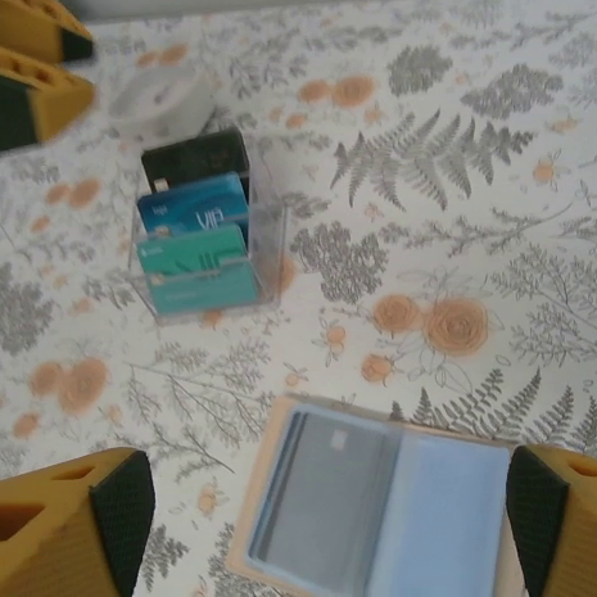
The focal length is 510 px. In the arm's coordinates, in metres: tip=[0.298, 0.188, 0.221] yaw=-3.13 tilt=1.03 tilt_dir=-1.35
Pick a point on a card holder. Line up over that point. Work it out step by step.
Card holder: pixel (455, 527)
Going straight down, the gripper lands at: (463, 544)
Gap right in the image ≈ -0.003 m
Gap up in the image ≈ 0.008 m
Image right, in the arm's axes = (cos(yaw), sin(yaw)) = (cos(-3.13), sin(-3.13)) = (-1.000, -0.012)
Image up, in the arm's axes = (-sin(yaw), cos(yaw)) = (0.012, -1.000)
Move = gap right × image right + gap up × image up = -0.003 × (-1.000, -0.012) + 0.008 × (0.012, -1.000) = (0.003, -0.008) m
New position = tip + move = (0.298, 0.188) + (0.003, -0.008) = (0.301, 0.180) m
Distance to move = √(0.003² + (-0.008)²) = 0.009 m
Lined up before moving (within 0.02 m)? 0.009 < 0.02, so yes
